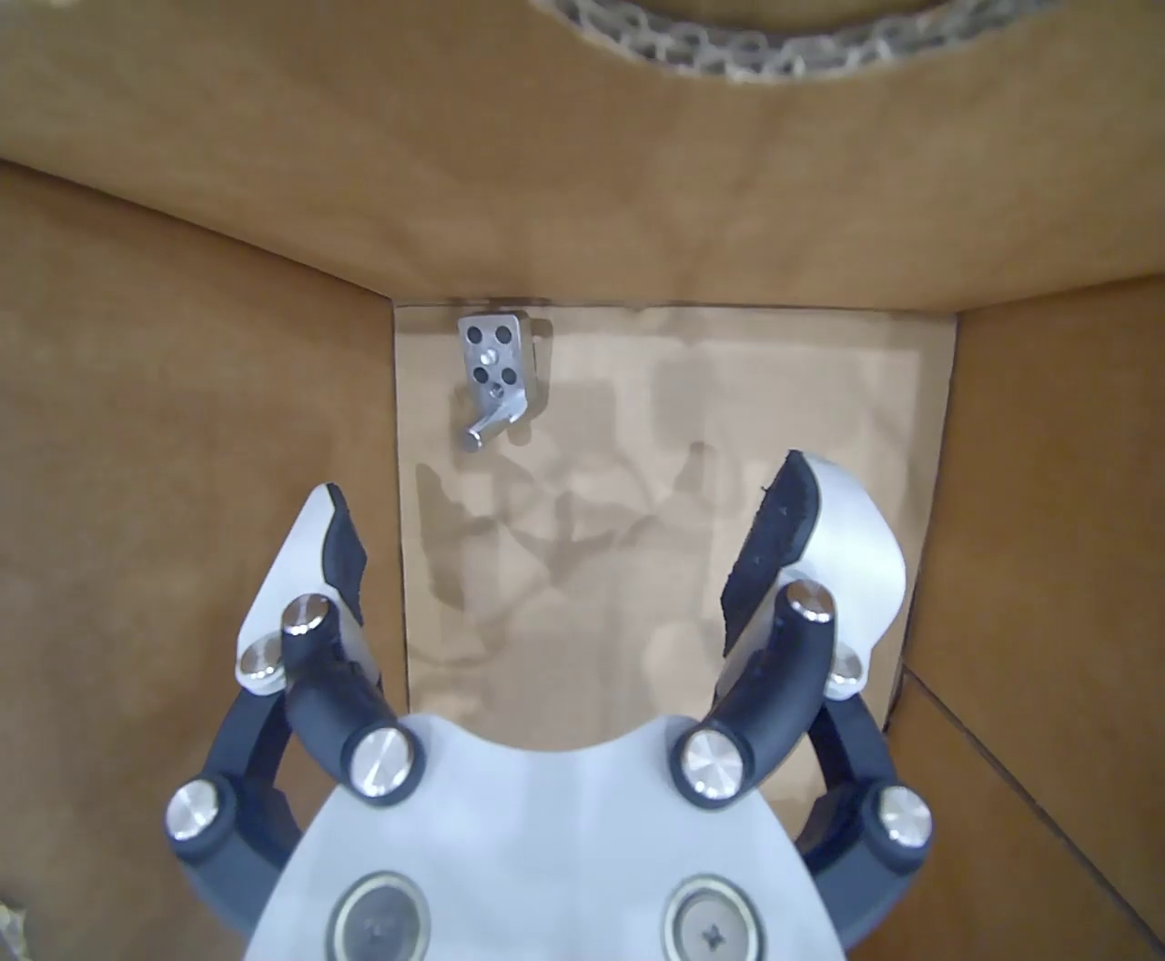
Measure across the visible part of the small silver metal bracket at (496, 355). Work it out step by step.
Physical span ≈ 4.2 cm
Endpoints: (495, 313), (499, 431)
Span in pixels = √((499 − 495)² + (431 − 313)²) = 118 px
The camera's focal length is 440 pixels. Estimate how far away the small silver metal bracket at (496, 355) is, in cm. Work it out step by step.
Depth = focal length × physical span / span in pixels = 440 × 4.2 / 118 = 15.7 cm
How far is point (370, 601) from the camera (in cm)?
17.5
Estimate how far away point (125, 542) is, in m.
0.09
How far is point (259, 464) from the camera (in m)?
0.12
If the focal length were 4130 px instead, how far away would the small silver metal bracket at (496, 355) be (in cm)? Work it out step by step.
Depth = focal length × physical span / span in pixels = 4130 × 4.2 / 118 = 147.0 cm
